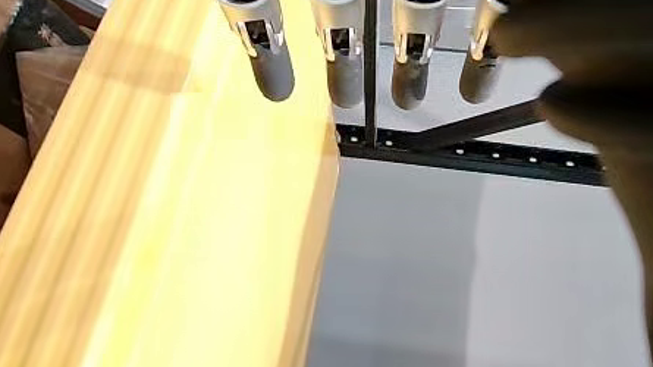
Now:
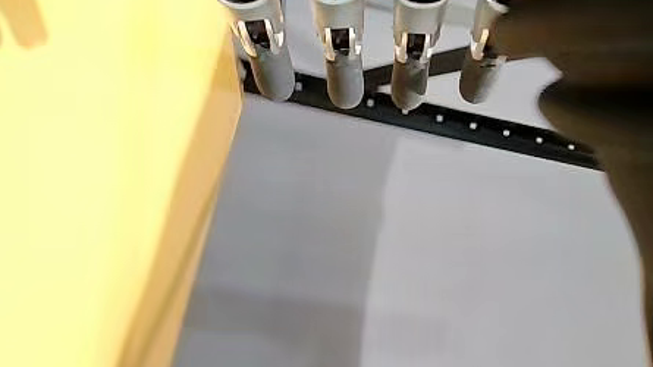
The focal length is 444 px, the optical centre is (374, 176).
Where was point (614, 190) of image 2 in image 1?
on the gripper
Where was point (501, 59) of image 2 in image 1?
on the gripper
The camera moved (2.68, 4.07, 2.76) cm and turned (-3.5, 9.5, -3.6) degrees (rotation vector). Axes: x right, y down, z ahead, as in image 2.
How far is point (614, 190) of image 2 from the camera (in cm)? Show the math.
Same point in image 1: it moves with the camera, so can't triangulate
Depth by eye ≈ 6.3 cm
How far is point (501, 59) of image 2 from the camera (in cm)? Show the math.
Same point in image 1: it moves with the camera, so can't triangulate
Depth by eye ≈ 14.6 cm
